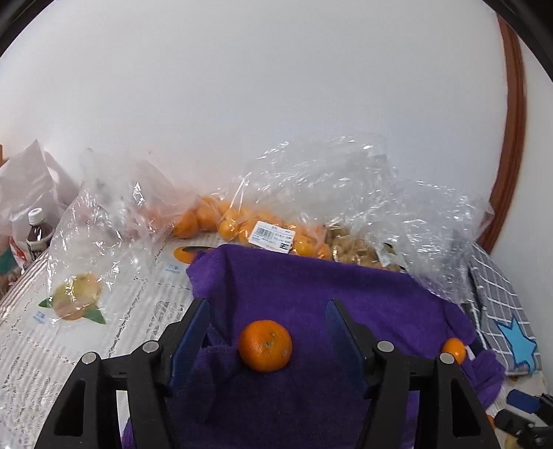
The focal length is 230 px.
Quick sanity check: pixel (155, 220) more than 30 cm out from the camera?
No

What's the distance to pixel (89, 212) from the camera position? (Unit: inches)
About 7.7 in

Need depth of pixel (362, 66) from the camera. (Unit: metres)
About 0.329 m

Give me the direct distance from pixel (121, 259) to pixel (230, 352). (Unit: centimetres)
About 16.2 cm

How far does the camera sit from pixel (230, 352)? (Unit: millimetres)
About 143 mm

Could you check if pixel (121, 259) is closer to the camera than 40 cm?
Yes

